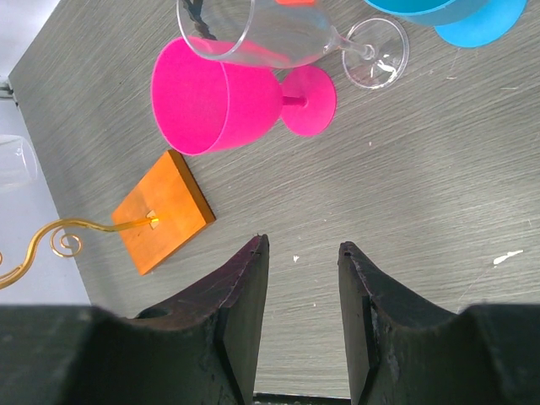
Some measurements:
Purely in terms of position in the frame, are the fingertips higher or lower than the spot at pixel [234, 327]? Higher
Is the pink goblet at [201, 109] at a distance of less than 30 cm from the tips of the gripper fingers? Yes
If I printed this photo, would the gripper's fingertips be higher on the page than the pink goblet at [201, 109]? No
